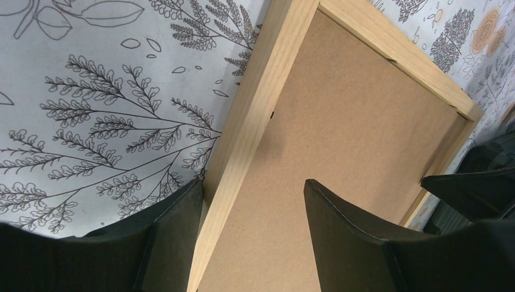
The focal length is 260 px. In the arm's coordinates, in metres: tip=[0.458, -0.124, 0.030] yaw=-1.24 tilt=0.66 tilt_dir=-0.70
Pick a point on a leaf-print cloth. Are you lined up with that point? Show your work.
Leaf-print cloth: at (122, 69)
Going straight down, the gripper lands at: (249, 176)
Offset right in the image ≈ -0.051 m
Offset up in the image ≈ 0.067 m
Image right, in the arm's axes = (cos(yaw), sin(yaw)) = (cos(-1.24), sin(-1.24)) = (0.325, -0.946)
Image up, in the arm's axes = (-sin(yaw), cos(yaw)) = (0.946, 0.325)
Move = offset right × image right + offset up × image up = -0.051 × (0.325, -0.946) + 0.067 × (0.946, 0.325) = (0.047, 0.070) m
Target = tip + move = (0.458, -0.124) + (0.047, 0.070) = (0.505, -0.054) m
Length of the move = √(0.047² + 0.070²) = 0.084 m
Lined up (within 0.02 m)? 0.084 ≥ 0.02, so no
